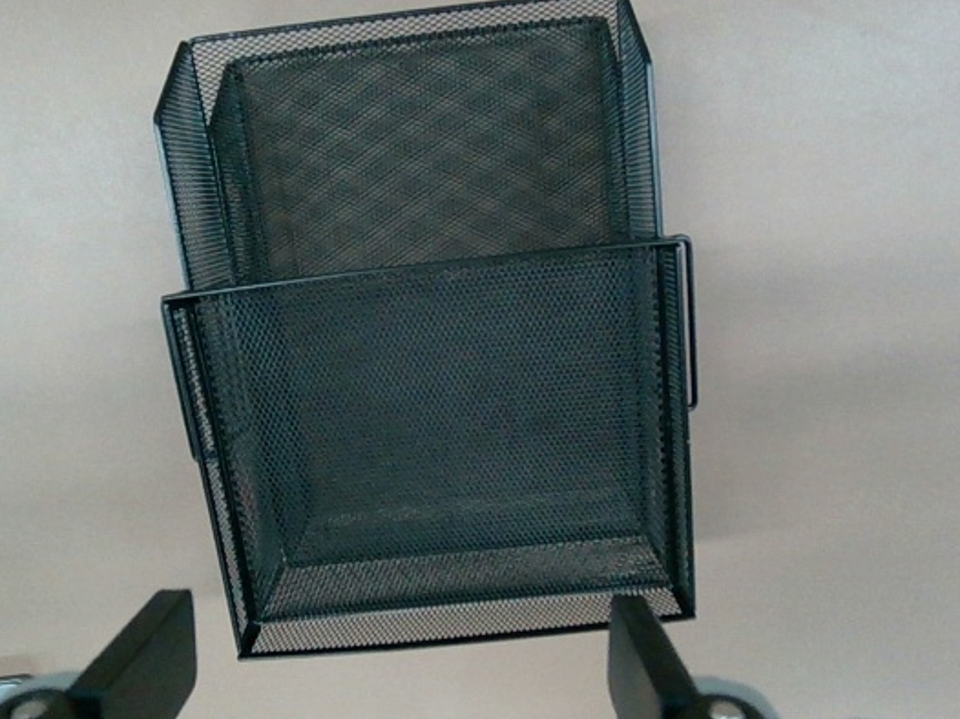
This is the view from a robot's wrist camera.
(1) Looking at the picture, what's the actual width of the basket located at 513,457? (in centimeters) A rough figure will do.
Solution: Maybe 26 centimeters.
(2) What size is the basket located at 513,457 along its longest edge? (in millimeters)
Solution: Approximately 381 millimeters.
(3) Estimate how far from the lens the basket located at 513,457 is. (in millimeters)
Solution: It's 505 millimeters away.
